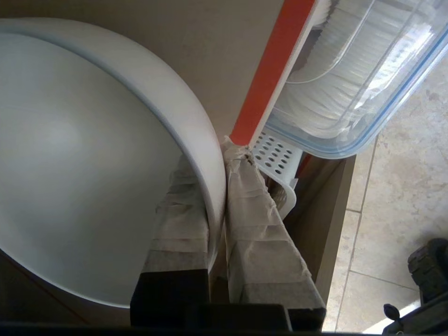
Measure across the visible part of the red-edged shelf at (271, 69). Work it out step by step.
True span ≈ 1.2 cm
Endpoints: (258, 64), (287, 76)
Span in pixels = √((287 - 258)² + (76 - 64)²) = 31 px
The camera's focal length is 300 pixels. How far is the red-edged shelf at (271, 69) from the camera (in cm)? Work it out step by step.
Depth = focal length · true span / span in pixels = 300 · 1.2 / 31 = 11.6 cm
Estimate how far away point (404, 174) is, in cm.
58.2
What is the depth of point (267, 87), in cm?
11.8
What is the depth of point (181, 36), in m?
0.128
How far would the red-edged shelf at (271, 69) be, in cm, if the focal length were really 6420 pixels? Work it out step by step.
Depth = focal length · true span / span in pixels = 6420 · 1.2 / 31 = 248.5 cm
